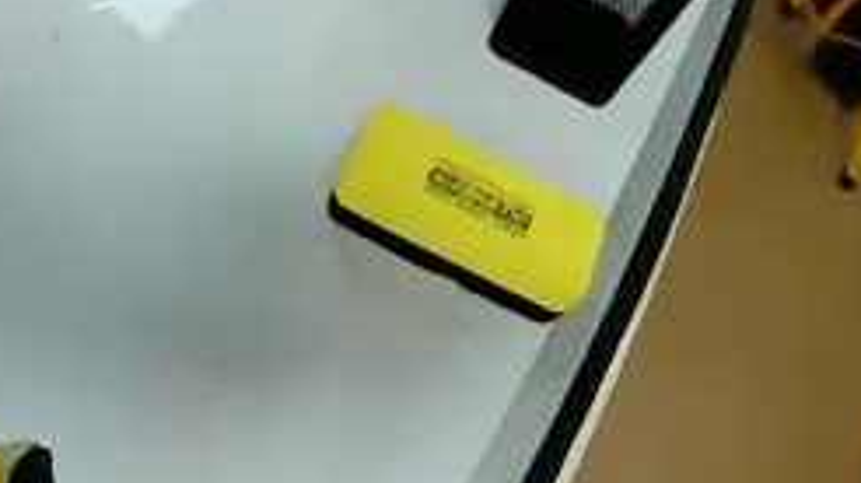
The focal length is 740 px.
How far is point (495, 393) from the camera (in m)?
0.28
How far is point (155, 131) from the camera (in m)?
0.29
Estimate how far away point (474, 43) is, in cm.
38.0
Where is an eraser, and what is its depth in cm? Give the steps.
Location: (463, 215)
Edges: (351, 154), (592, 275)
Apparent span = sqrt((592 - 351)^2 + (275 - 154)^2) = 270 px
Actual span ≈ 10.8 cm
Distance = focal length * actual span / apparent span = 740 * 10.8 / 270 = 29.6 cm
